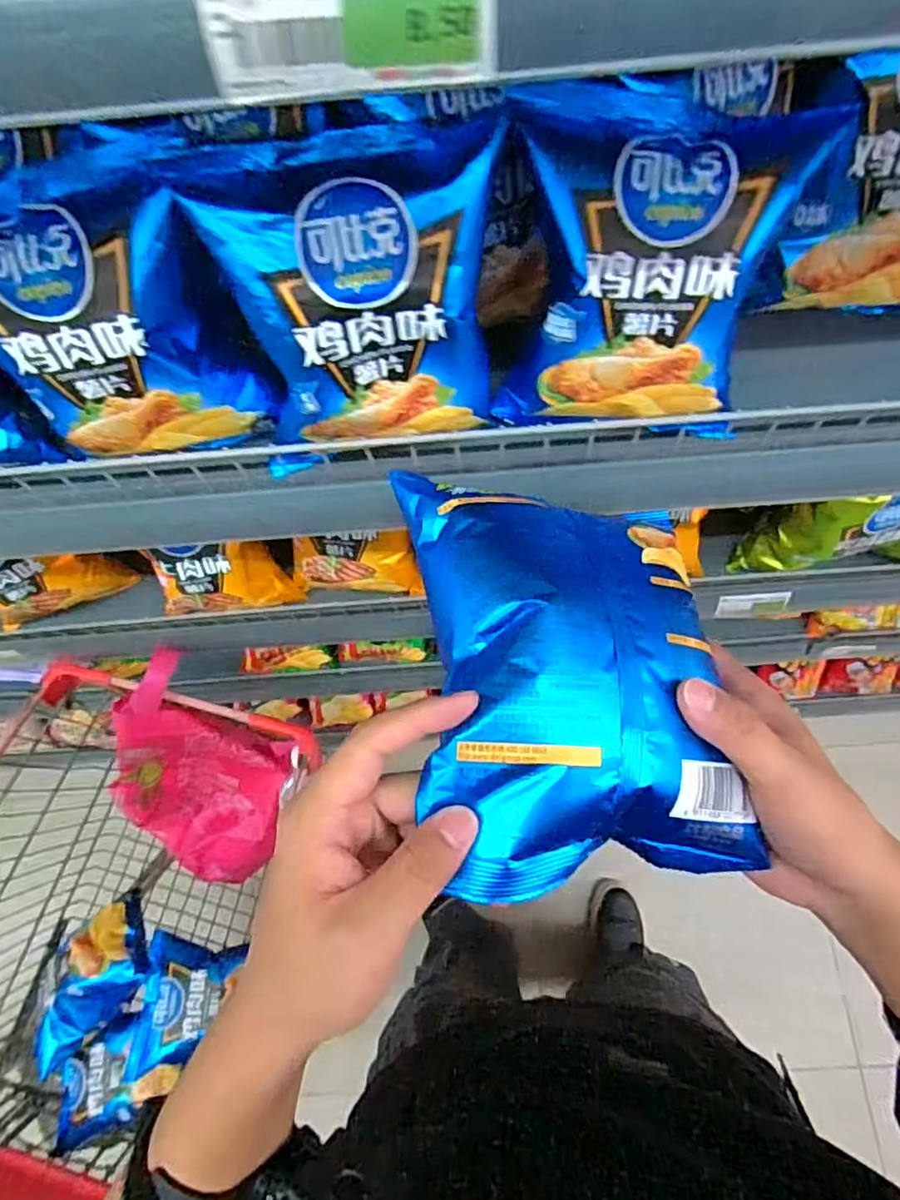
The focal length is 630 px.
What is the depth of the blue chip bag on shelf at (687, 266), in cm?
36.5
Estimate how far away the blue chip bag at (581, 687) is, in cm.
26.9
